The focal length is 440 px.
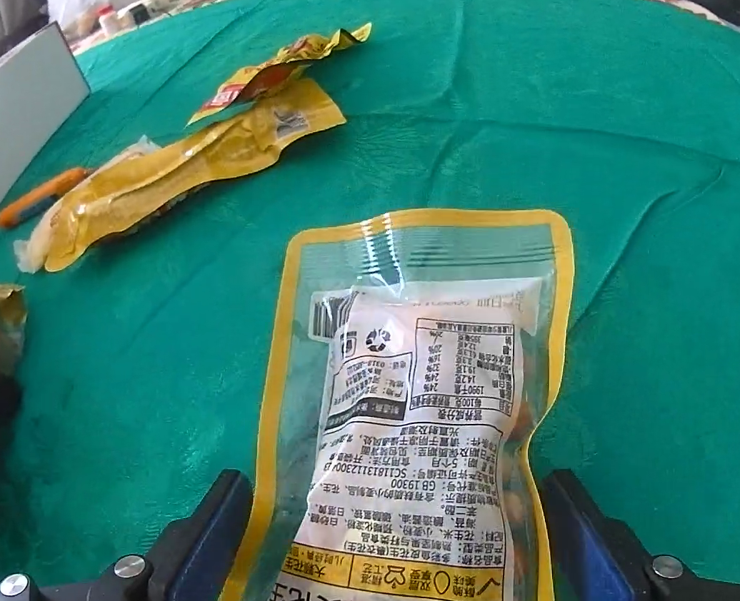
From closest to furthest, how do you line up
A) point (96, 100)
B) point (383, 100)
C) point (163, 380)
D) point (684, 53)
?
point (163, 380), point (383, 100), point (684, 53), point (96, 100)

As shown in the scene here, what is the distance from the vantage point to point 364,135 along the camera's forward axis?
0.704 feet

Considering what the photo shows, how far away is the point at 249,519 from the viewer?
113mm

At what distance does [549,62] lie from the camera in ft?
0.82

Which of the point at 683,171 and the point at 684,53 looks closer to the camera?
the point at 683,171

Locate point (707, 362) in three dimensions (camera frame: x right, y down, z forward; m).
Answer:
(0.119, 0.018, 0.122)

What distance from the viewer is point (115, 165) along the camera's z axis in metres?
0.20

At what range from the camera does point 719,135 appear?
0.20 meters

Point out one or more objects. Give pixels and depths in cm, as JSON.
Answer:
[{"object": "yellow-bordered peanut bag", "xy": [418, 460], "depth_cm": 9.8}]

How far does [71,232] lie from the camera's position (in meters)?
0.19

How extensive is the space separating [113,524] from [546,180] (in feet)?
0.72

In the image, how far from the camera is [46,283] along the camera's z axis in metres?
0.20

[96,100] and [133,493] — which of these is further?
[96,100]

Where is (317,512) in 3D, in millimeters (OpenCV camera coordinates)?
(-13, 50, 96)

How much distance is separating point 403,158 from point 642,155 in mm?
123

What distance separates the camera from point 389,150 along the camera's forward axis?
0.669 ft

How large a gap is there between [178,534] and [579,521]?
8.7 cm

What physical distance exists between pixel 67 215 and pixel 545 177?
23.9cm
